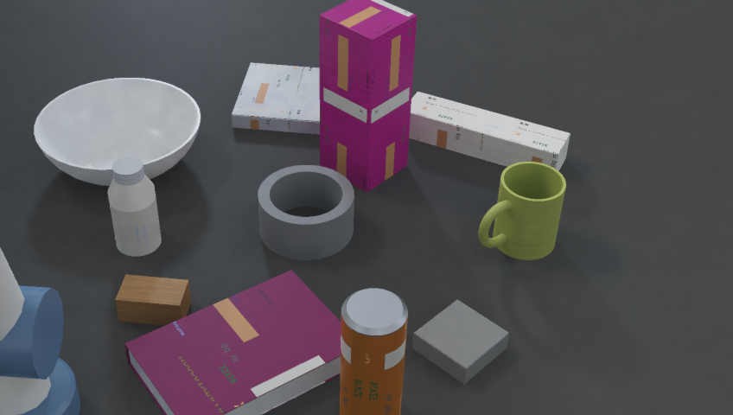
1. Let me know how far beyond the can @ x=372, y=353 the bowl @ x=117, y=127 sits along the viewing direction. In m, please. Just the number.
0.405
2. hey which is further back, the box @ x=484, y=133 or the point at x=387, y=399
box @ x=484, y=133
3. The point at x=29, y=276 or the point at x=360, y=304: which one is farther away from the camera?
point at x=29, y=276
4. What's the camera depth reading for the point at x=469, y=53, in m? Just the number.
1.379
